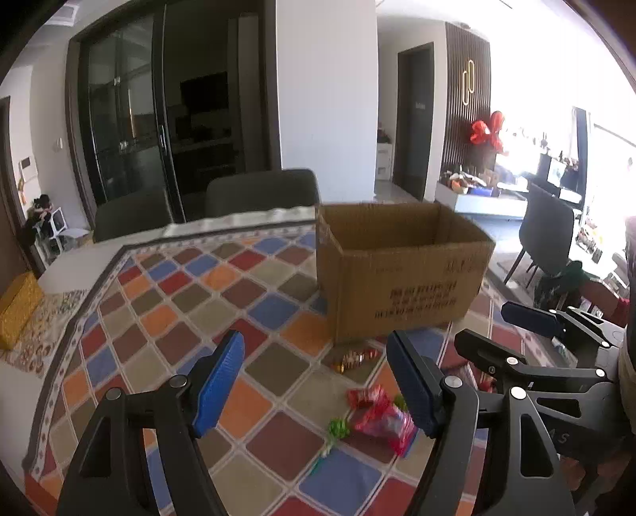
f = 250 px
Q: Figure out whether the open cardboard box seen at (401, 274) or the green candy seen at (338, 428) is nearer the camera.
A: That would be the green candy.
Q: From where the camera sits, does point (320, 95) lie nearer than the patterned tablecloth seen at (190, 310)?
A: no
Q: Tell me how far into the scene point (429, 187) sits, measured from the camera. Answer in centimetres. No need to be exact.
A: Looks like 253 cm.
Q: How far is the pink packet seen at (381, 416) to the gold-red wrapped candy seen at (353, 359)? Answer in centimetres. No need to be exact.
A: Roughly 9 cm in a straight line.
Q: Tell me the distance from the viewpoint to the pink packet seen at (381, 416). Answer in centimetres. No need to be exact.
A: It's roughly 21 cm from the lens.
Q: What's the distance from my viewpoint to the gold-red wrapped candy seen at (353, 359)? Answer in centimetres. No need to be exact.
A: Estimated at 29 cm.
